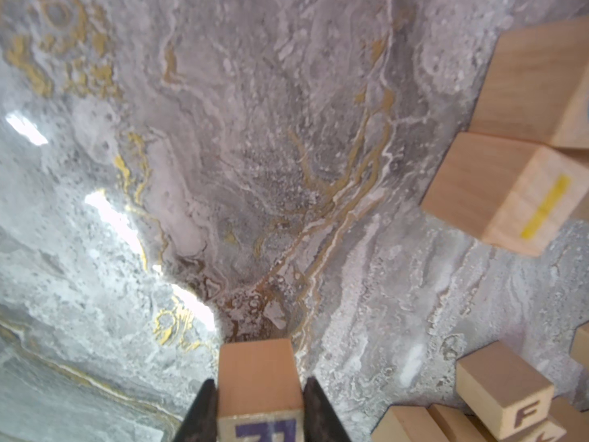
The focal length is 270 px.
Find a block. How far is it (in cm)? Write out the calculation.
Position in the image: (502, 387)
Edge pixels: (474, 412), (529, 365)
Size in pixels = sqrt((529 - 474)^2 + (412 - 365)^2) = 72 px
True size: about 3.9 cm
Distance from the camera = focal length * true size / size in pixels = 270 * 3.9 / 72 = 14.6 cm
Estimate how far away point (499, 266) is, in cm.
13.8
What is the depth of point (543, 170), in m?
0.08
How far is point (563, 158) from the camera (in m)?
0.08
